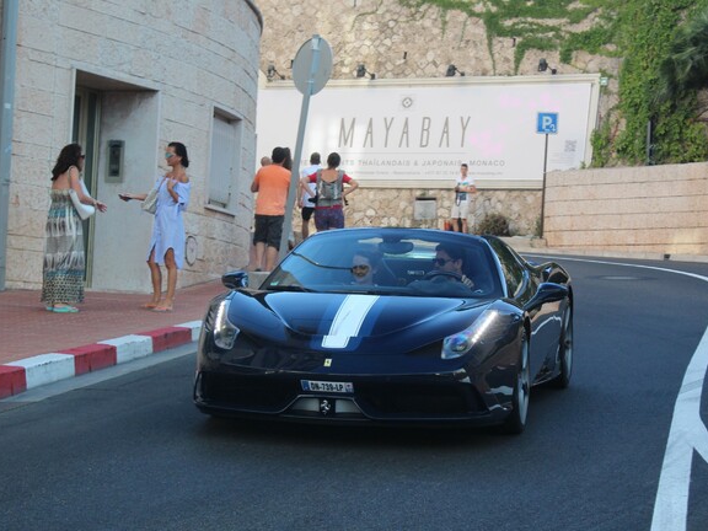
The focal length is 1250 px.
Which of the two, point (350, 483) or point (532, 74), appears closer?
point (350, 483)

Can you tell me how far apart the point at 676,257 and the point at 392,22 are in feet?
42.6

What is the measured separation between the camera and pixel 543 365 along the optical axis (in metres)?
7.61

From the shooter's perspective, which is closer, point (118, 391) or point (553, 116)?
point (118, 391)

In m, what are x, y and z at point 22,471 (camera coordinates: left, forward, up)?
(1.47, 5.54, -0.92)

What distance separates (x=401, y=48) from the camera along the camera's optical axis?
119ft

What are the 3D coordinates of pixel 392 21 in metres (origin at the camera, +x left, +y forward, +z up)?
(-1.13, 36.55, 7.13)

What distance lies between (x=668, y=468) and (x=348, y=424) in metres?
1.50

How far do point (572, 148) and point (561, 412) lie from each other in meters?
26.4

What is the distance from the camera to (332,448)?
609 centimetres

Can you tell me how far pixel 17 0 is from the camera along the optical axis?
44.5 feet

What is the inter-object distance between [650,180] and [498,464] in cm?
2421

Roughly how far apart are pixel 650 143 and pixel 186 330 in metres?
22.2

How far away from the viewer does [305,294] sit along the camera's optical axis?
6.76m

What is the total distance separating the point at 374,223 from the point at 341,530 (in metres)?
31.9

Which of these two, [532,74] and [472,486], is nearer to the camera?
[472,486]

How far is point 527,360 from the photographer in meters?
6.76

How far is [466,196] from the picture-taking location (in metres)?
27.3

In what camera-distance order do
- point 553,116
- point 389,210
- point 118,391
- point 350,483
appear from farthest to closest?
point 389,210, point 553,116, point 118,391, point 350,483

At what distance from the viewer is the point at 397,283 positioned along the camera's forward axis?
7089mm

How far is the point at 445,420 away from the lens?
601 centimetres

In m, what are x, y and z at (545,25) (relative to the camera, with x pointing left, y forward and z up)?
(-5.32, 34.84, 6.69)

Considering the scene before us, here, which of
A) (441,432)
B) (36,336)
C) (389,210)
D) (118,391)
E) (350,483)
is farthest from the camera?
(389,210)
